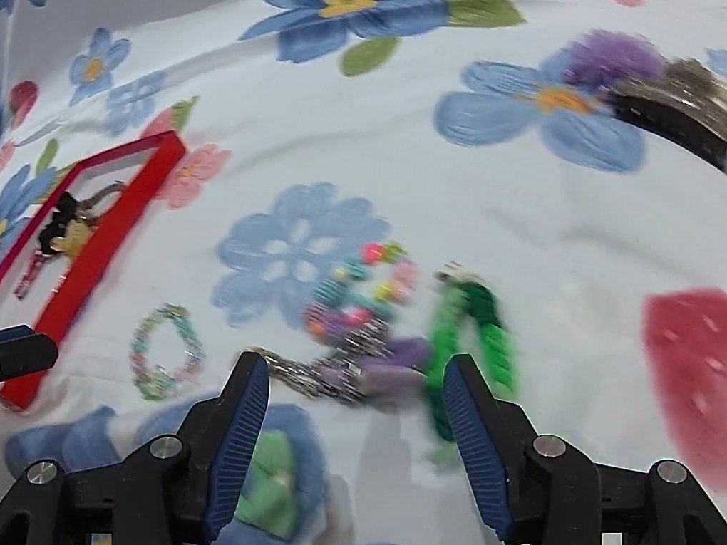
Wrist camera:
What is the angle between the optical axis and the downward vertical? 38°
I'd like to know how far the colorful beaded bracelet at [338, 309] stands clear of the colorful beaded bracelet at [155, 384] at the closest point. 6.3 cm
